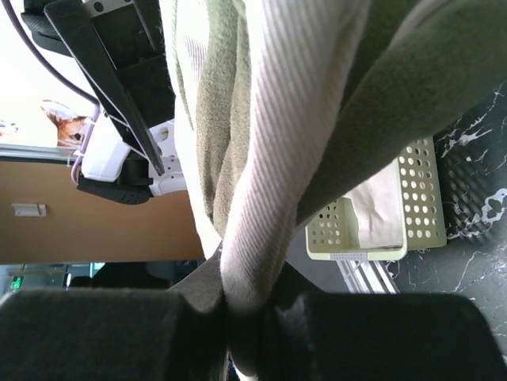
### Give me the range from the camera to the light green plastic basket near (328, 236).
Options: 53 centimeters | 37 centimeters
53 centimeters

